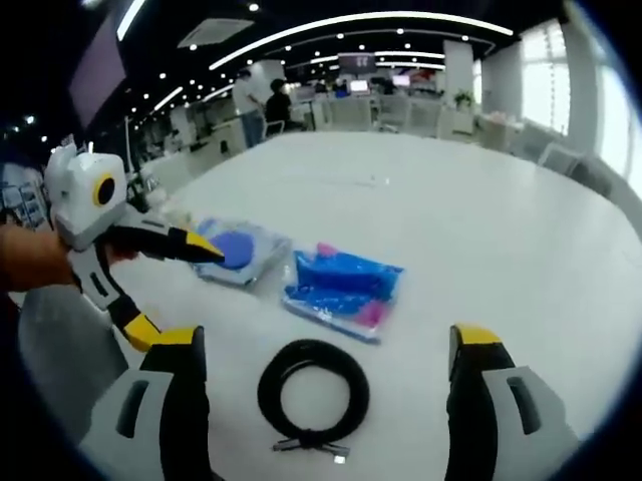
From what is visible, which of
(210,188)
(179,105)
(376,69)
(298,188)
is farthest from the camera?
(179,105)

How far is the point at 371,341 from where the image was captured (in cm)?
19.8

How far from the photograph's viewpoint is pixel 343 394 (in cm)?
15.7

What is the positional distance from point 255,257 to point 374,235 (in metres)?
0.189

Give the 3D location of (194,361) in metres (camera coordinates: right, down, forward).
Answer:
(-0.054, 0.051, 0.064)

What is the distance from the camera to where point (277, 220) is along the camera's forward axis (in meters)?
0.401

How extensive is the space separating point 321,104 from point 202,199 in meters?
3.507

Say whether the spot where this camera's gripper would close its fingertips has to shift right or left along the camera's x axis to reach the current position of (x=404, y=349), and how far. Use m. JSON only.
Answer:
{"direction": "right", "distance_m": 0.070}

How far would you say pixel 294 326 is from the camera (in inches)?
8.82

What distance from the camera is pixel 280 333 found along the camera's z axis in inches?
8.59

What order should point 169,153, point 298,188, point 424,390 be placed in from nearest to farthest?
point 424,390, point 298,188, point 169,153

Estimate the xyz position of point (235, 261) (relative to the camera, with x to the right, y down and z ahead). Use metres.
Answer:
(-0.139, 0.038, 0.308)

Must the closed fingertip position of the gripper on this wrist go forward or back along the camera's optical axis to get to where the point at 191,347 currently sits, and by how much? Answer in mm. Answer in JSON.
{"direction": "back", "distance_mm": 60}

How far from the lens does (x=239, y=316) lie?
239 mm

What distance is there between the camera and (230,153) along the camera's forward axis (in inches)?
160.57

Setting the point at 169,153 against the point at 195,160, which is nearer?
the point at 169,153

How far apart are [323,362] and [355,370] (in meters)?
0.033

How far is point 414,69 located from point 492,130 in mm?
2935

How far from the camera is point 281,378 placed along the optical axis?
17.2 cm

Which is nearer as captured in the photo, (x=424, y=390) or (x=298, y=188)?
(x=424, y=390)

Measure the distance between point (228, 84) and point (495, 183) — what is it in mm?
5839

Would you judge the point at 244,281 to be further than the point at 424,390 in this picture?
Yes

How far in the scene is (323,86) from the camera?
125.45 inches

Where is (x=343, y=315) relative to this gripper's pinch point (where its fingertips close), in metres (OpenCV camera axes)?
(0.009, 0.030, 0.092)

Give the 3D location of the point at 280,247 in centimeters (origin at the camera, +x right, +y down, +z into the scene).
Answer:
(-6.6, 1.5, 30.9)

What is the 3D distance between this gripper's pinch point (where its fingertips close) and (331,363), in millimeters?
84

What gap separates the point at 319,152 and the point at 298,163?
118 millimetres
